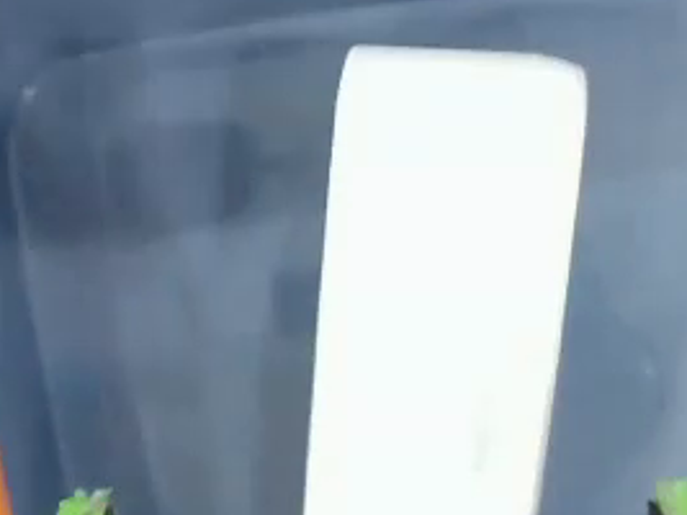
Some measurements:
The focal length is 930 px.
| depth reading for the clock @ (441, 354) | 7 inches |
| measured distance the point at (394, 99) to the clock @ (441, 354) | 2 inches |
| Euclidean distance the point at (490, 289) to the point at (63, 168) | 6 inches |
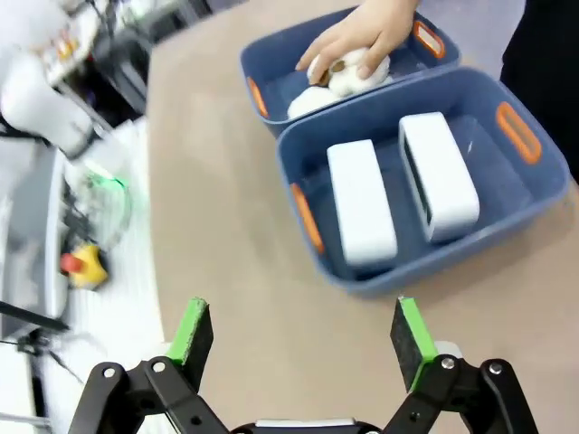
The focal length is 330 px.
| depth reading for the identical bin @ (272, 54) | 19 inches |
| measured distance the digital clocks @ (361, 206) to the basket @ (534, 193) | 9 inches |
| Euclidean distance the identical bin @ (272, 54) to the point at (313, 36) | 3 inches |
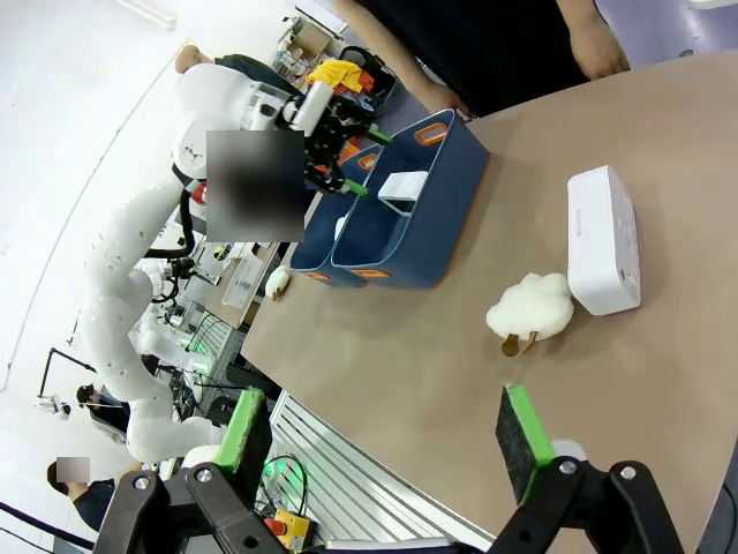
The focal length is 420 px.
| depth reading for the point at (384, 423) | 21 inches |
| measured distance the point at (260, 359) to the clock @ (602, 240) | 35 inches |
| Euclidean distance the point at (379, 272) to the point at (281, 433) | 27 inches |
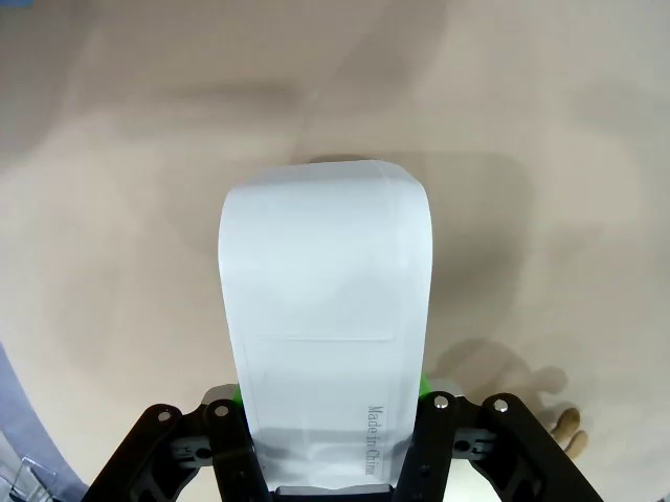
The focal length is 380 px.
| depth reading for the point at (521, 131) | 5 inches |
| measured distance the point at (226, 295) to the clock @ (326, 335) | 1 inch |
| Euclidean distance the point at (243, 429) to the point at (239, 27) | 5 inches |
